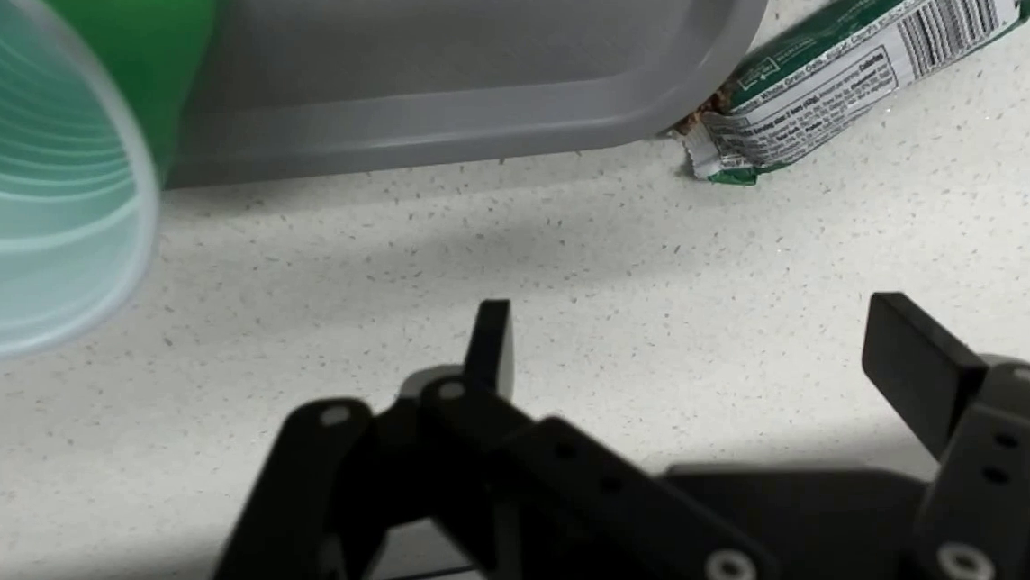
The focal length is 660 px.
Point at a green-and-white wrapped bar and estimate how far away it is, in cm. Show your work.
Position in the image: (857, 67)
Opposite edges: (832, 1), (889, 94)
Size in the image = √((889 - 832)² + (94 - 1)²) = 109 px
Physical size ≈ 3.9 cm
Distance from the camera = focal length · physical size / size in the image = 660 · 3.9 / 109 = 23.6 cm
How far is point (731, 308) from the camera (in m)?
0.324
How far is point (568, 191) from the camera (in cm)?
27.0
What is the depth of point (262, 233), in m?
0.261
